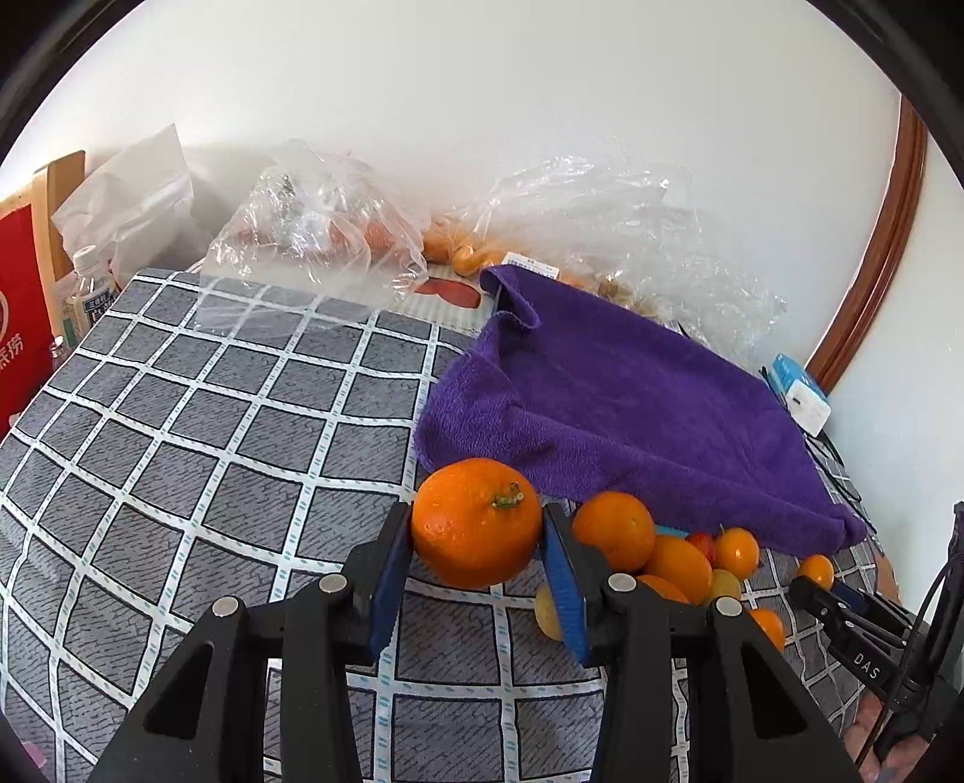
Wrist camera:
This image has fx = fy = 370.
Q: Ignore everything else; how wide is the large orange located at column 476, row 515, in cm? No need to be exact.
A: 4 centimeters.
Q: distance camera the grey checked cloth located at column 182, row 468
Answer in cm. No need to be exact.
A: 12 centimeters.
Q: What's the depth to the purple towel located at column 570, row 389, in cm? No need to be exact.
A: 25 centimeters.
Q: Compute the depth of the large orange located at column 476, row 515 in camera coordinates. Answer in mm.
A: 101 millimeters.
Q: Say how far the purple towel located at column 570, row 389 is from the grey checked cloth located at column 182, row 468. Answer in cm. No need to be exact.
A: 23 centimeters.
